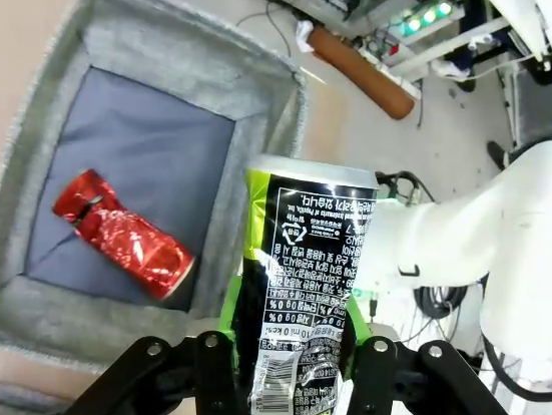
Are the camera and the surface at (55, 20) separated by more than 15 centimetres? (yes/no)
Yes
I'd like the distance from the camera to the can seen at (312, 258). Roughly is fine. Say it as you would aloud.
Twelve centimetres
